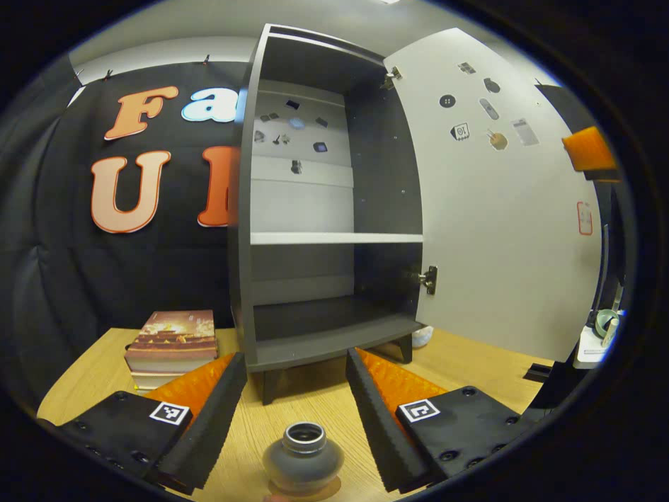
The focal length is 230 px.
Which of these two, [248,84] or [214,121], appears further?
[214,121]

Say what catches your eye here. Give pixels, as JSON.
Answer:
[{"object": "coaster", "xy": [329, 488]}, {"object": "bottle", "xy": [303, 458]}]

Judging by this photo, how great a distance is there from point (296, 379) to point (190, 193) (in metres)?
0.656

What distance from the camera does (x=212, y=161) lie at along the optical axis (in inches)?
23.13

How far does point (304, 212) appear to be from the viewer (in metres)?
0.611

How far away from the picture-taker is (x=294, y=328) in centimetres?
42.4

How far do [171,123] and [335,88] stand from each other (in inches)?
24.03

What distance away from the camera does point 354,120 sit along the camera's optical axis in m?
0.640

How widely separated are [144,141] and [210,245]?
498 mm

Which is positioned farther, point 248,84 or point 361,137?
point 361,137

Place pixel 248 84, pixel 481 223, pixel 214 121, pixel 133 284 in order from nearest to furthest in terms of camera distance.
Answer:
pixel 248 84, pixel 481 223, pixel 133 284, pixel 214 121

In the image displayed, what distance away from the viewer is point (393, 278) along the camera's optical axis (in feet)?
1.704

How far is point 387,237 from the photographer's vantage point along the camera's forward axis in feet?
1.229

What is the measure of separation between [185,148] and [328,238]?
2.097ft

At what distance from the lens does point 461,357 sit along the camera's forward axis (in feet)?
1.550

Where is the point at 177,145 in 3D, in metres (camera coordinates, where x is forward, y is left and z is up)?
(0.538, 0.497, 0.408)

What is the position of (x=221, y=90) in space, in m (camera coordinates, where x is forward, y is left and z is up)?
(0.595, 0.400, 0.730)

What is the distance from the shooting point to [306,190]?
0.611m
